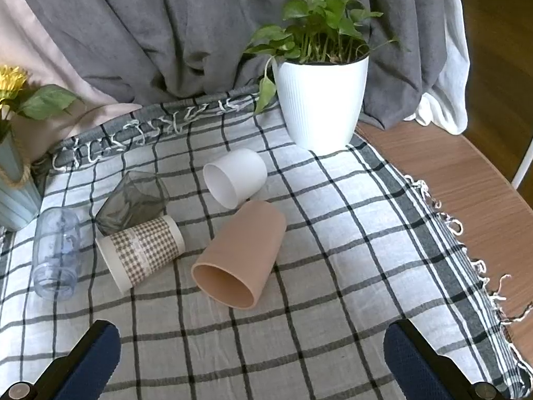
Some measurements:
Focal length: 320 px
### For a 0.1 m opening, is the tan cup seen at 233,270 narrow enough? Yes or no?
yes

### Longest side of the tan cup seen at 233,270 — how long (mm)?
about 120 mm

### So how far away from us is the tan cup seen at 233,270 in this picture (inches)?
about 11.4 in

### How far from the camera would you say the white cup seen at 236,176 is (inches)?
about 15.3 in

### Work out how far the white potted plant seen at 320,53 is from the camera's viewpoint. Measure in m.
about 0.404 m

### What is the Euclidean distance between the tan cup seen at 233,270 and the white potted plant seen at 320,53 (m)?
about 0.332 m

